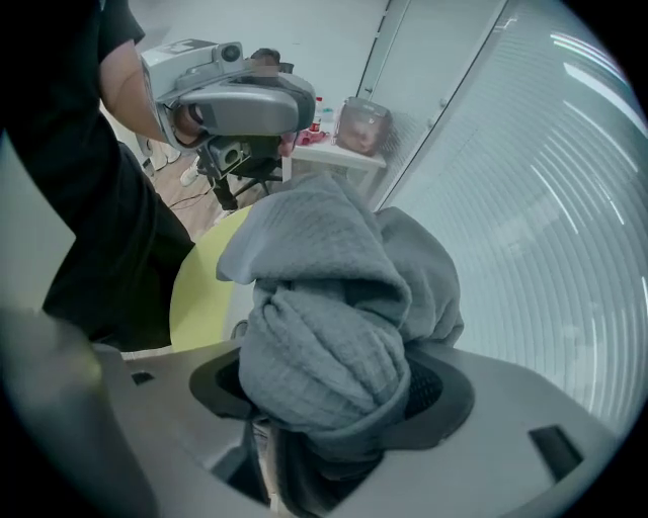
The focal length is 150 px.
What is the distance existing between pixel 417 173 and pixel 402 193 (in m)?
0.13

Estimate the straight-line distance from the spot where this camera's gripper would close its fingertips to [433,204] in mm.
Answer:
589

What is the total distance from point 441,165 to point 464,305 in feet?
1.51

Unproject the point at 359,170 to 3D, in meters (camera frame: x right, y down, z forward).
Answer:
(0.222, -0.574, 0.898)

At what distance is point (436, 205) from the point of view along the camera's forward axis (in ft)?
1.48

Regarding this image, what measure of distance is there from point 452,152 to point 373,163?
46.0 cm

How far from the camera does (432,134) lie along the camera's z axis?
0.41 metres

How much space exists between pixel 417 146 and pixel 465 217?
0.37m

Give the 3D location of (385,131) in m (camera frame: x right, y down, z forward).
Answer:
(0.298, -0.641, 0.605)

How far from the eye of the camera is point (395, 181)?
0.67 meters

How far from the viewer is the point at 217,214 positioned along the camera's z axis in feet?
4.12

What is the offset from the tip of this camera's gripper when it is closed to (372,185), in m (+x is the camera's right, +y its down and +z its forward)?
(0.311, -0.533, 0.815)

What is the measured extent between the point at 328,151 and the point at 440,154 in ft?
1.74

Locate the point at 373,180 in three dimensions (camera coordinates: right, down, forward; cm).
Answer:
(29.8, -49.3, 87.7)

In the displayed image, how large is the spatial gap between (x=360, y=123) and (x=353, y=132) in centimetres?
5.8

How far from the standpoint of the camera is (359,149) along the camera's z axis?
28.45 inches

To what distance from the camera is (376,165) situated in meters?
0.76

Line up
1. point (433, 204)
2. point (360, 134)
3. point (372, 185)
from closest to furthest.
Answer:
point (433, 204) → point (360, 134) → point (372, 185)

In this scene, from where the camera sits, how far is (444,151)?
38.3cm

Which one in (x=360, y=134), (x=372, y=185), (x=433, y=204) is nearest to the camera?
(x=433, y=204)

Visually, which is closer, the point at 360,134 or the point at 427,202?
the point at 427,202

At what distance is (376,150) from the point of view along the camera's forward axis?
0.71 meters

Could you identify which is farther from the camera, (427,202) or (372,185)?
(372,185)

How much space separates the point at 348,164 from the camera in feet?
2.53
